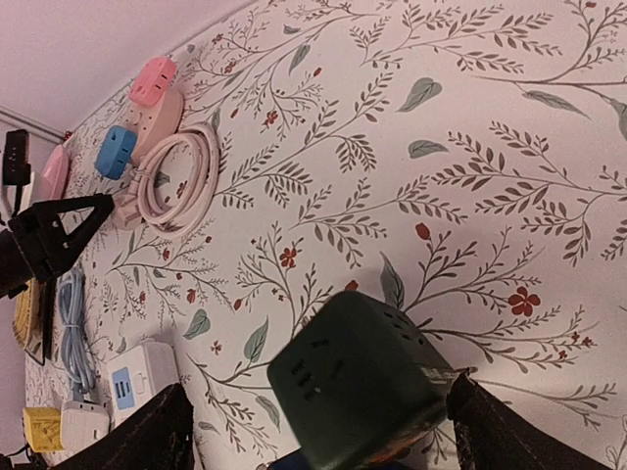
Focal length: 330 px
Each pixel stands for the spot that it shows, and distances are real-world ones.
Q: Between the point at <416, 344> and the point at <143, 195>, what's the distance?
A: 28.1 cm
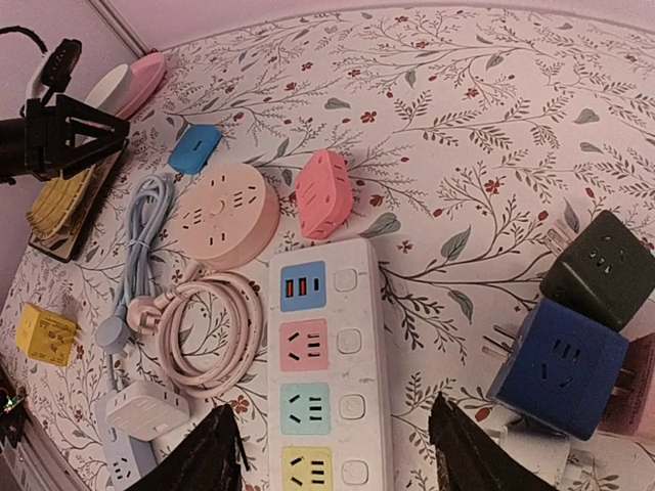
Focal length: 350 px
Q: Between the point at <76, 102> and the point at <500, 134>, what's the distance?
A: 38.6 cm
